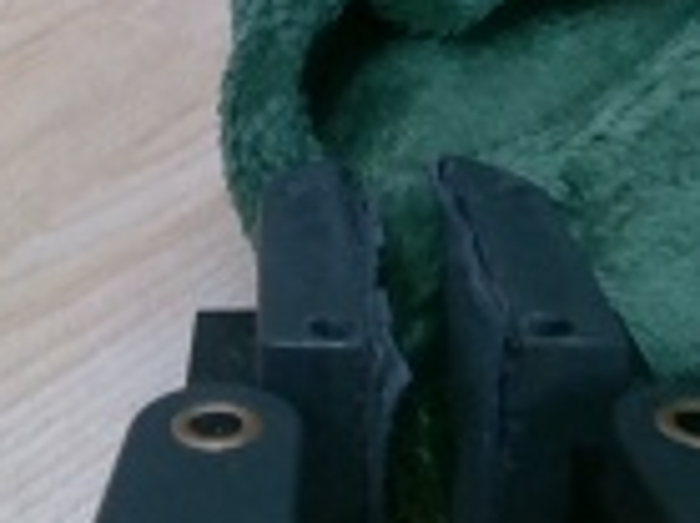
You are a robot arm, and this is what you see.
In camera coordinates, the spot at x=647, y=264 has a depth of 10.0 cm.
From where the picture was taken, the spot at x=667, y=238 is about 10.1 cm away.
Weighing the spot at x=576, y=108 against the spot at x=12, y=248 for camera distance, the nearer is the spot at x=576, y=108.
The spot at x=496, y=143 is at a depth of 10.5 cm.
A straight line from the spot at x=576, y=108 to the spot at x=12, y=248 would be 13.5 cm long.
As far as I can tell, the spot at x=616, y=22 is 11.6 cm from the camera.
From the lens, the spot at x=22, y=233 is about 21.1 cm away.
